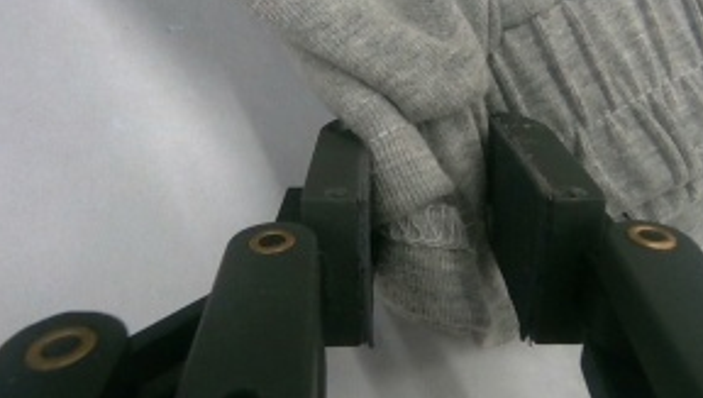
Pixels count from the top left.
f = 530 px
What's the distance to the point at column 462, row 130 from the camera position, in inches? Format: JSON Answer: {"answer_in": 3.3}
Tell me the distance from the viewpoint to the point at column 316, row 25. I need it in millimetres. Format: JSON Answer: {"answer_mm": 83}
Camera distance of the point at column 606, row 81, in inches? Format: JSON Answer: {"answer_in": 3.7}
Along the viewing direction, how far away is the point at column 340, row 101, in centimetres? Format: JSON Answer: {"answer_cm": 8.3}
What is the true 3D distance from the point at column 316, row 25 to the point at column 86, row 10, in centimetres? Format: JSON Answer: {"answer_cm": 6.6}
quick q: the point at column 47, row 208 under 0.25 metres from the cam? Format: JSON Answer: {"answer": true}
